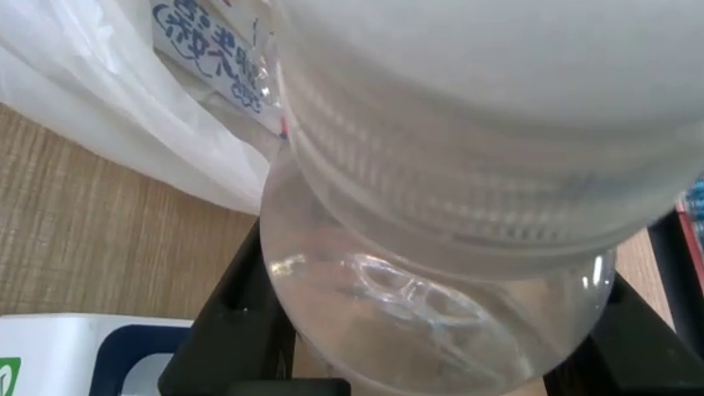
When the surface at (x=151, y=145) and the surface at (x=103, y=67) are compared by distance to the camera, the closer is the surface at (x=103, y=67).
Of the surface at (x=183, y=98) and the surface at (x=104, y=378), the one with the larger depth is the surface at (x=183, y=98).
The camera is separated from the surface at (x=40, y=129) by 20 centimetres.
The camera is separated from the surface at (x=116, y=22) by 16 centimetres.
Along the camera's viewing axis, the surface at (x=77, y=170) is 21 centimetres out.
